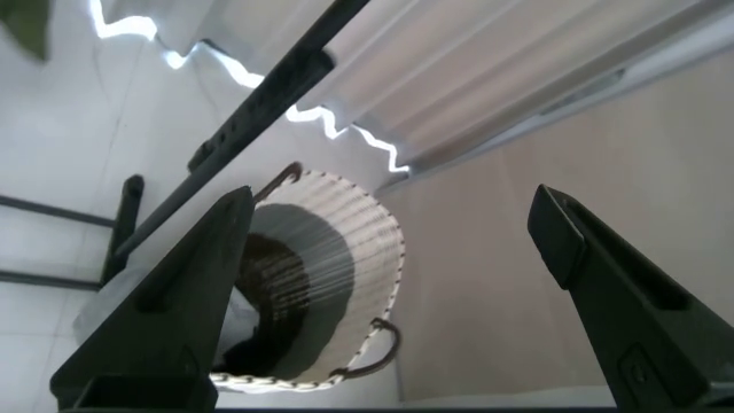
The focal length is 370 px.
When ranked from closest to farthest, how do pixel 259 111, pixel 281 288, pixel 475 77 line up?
1. pixel 259 111
2. pixel 281 288
3. pixel 475 77

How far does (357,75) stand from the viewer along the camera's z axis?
1.290m

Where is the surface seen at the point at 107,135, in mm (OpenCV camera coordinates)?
(-623, -174, 893)

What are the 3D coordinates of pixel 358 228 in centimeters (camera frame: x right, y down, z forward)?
(-1.4, 4.8, 86.0)

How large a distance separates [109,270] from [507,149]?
1167 mm

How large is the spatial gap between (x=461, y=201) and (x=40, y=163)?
115.0 cm

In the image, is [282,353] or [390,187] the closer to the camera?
[282,353]

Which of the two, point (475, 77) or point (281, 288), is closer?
point (281, 288)

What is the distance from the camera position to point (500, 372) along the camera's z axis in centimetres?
104.9

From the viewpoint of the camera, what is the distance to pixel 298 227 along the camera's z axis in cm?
87.6

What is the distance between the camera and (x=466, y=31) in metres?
1.139

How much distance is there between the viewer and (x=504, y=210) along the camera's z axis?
118.8 cm

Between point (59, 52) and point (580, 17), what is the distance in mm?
1427

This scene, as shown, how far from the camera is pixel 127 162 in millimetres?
905

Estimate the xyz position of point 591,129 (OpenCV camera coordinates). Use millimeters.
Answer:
(671, -233, 1092)

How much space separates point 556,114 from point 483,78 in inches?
11.12

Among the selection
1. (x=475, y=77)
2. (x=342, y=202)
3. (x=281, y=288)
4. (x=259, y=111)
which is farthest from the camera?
(x=475, y=77)

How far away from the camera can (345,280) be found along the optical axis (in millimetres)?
885

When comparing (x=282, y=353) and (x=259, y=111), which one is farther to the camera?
(x=282, y=353)

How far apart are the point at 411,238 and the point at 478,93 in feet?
1.988

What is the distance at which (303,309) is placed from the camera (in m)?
0.942

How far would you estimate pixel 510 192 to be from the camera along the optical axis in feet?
3.909

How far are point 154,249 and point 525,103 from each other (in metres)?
1.296
